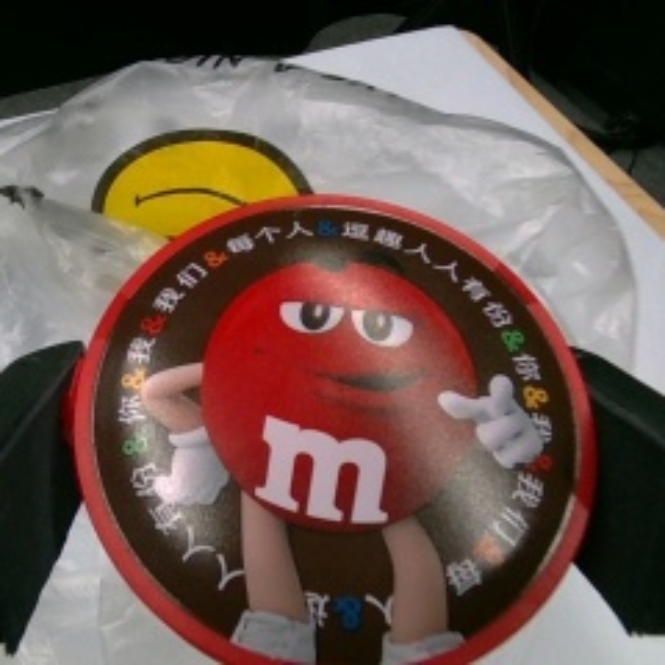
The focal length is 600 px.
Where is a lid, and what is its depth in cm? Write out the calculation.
Pixel: (336, 444)
Edges: (76, 428), (591, 428)
Apparent size = 591 - 76 = 515 px
Physical size: about 6.6 cm
Depth = focal length * physical size / apparent size = 600 * 6.6 / 515 = 7.7 cm
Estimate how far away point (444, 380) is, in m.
0.08
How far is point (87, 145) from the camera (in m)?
0.29
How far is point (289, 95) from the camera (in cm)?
26.2
